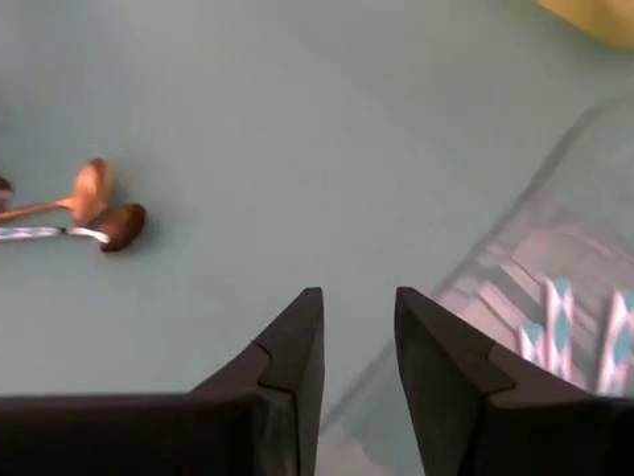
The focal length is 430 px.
Is the spot at pixel x=45, y=154 in excess of 220 millimeters from the lens? Return JSON. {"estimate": true}
The spot at pixel x=363, y=53 is how far from the camera in millimetres? A rough figure will do. Return JSON. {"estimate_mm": 321}
Give me the range from the camera to the spot at pixel x=497, y=117. (Unit: millimetres) A rough figure will do. Return JSON. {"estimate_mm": 283}
What depth does the camera see the spot at pixel x=521, y=158 at in millimetres? A rough figure will do. Return JSON. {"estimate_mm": 272}
Distance between the spot at pixel x=45, y=154 and the spot at pixel x=474, y=73 please
(Unit: millimetres) A rough figure will do. Return JSON. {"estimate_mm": 341}
the camera and the spot at pixel x=584, y=64 more than 140 millimeters apart? Return JSON. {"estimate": true}
